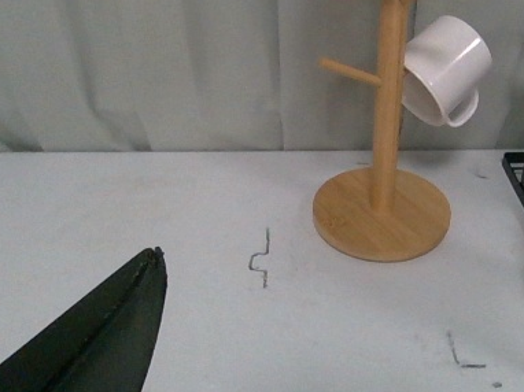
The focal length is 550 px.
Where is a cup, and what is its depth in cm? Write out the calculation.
Pixel: (449, 55)
Endpoints: (426, 123), (461, 19)
Size in pixels = sqrt((461 - 426)**2 + (123 - 19)**2) = 110 px
Actual size ~ 9.2 cm
Depth = focal length * actual size / size in pixels = 550 * 9.2 / 110 = 46.0 cm
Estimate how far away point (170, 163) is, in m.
0.59
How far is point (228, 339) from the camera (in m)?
0.39
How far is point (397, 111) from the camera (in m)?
0.44
